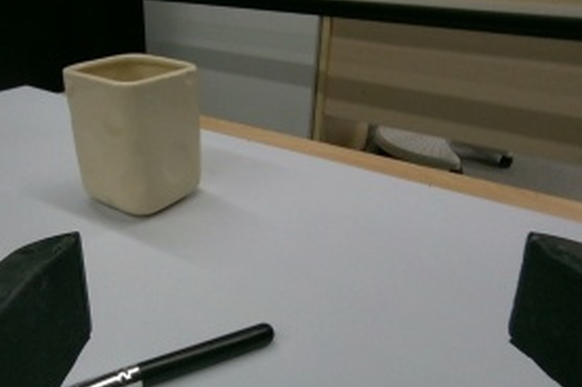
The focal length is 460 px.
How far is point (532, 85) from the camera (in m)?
1.22
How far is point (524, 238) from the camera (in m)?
0.35
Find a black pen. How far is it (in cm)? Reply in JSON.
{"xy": [198, 356], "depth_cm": 22.9}
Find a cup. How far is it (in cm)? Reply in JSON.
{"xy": [133, 104], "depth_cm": 30.9}
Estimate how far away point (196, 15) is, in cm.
161.9
